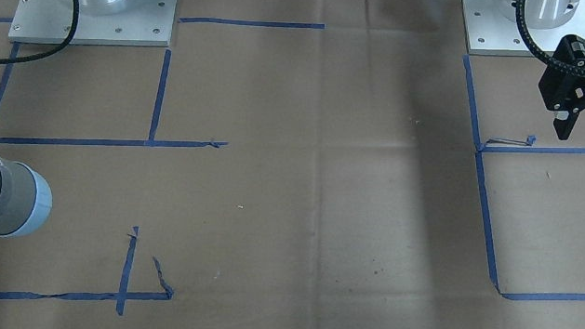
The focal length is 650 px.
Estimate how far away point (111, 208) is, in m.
0.904
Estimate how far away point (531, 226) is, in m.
0.919
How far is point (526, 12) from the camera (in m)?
1.081
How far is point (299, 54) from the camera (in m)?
1.053
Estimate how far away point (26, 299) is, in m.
0.832
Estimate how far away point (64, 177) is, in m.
0.924
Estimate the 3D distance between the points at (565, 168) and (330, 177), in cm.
35.4
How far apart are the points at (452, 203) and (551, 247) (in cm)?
15.0
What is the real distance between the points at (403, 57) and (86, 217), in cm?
54.4
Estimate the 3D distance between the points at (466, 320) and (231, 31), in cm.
60.9
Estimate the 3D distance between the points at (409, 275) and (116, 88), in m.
0.541
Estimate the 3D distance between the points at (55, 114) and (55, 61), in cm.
10.6
